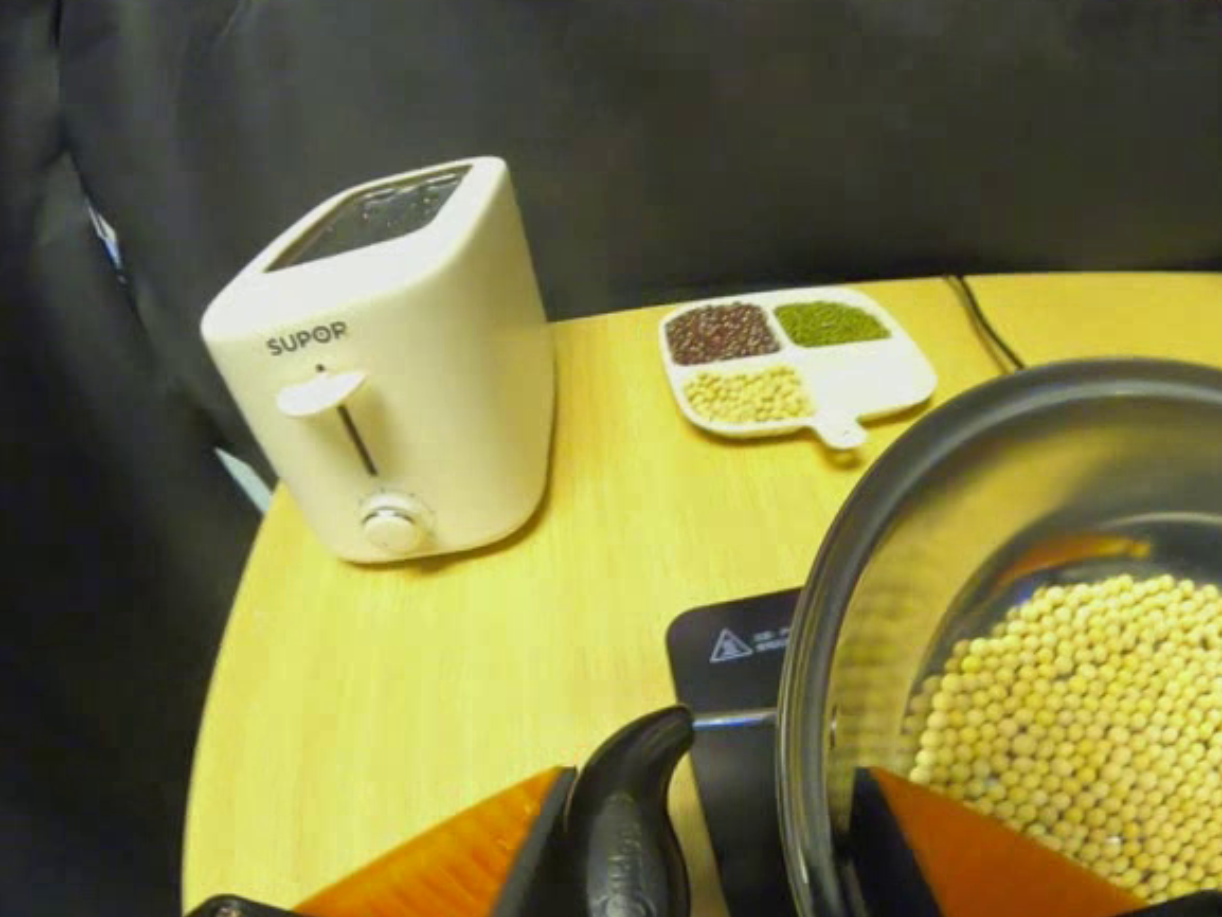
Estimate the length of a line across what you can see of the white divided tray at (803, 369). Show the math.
Actual size ≈ 15.7 cm
Edges: (668, 370), (932, 370)
Size in pixels = 932 - 668 = 264 px
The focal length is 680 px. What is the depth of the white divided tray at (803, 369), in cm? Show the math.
Depth = focal length * actual size / size in pixels = 680 * 15.7 / 264 = 40.4 cm
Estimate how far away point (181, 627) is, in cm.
40.2
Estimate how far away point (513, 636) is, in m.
0.273
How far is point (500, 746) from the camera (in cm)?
23.4
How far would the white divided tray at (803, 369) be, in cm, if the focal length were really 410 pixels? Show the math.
Depth = focal length * actual size / size in pixels = 410 * 15.7 / 264 = 24.4 cm
